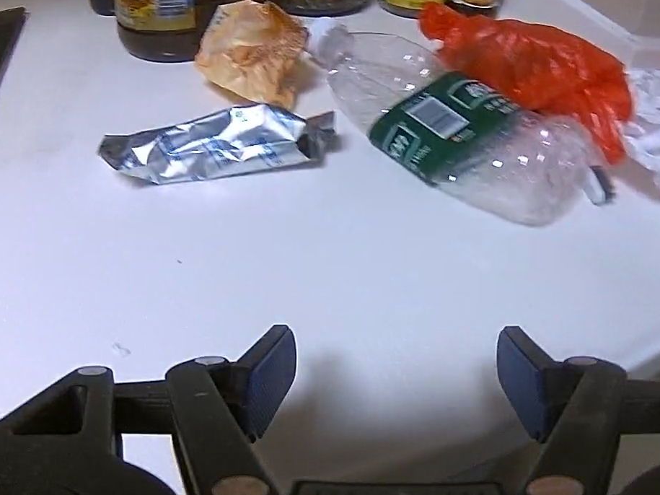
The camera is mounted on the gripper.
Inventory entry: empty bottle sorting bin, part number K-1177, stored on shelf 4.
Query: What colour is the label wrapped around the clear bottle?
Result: The label is mostly green with some white on it.
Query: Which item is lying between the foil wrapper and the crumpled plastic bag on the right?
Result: The clear plastic bottle
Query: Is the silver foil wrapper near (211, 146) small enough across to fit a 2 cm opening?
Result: No
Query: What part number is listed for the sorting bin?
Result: K-1177
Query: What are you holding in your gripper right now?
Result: My gripper is open and not holding anything.
